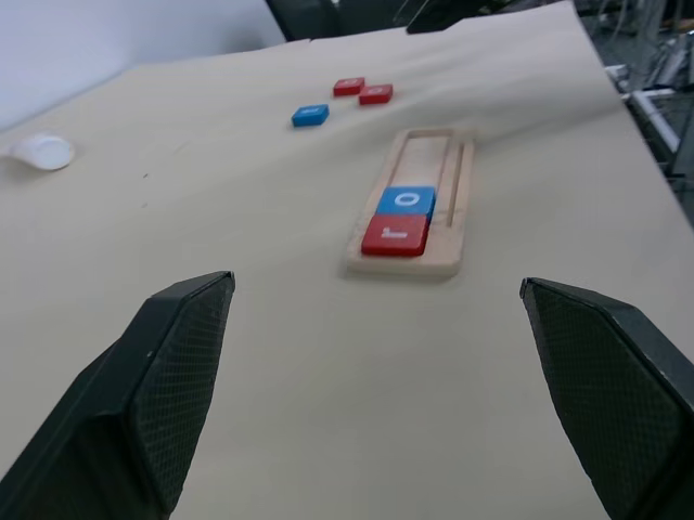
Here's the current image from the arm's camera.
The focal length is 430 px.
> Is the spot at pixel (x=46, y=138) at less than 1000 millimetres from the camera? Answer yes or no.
Yes
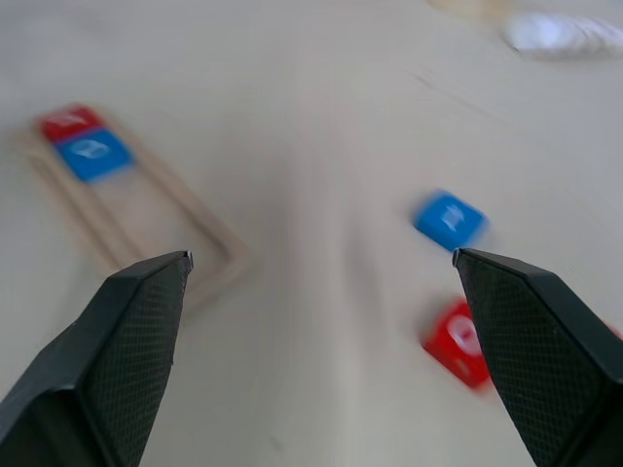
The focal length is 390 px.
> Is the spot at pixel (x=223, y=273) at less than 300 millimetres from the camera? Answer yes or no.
Yes
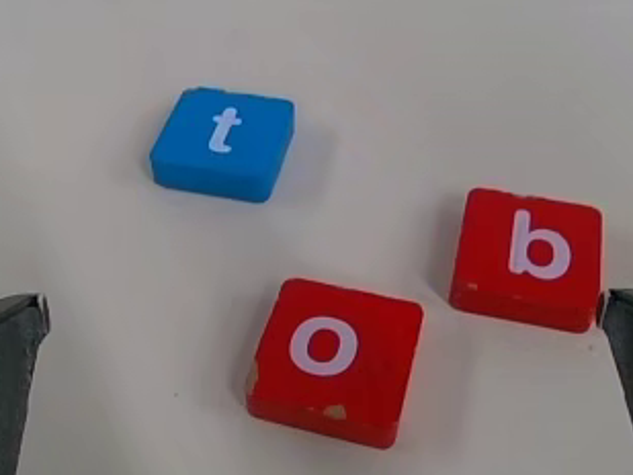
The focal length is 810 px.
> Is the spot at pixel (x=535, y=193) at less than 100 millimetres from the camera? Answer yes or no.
No
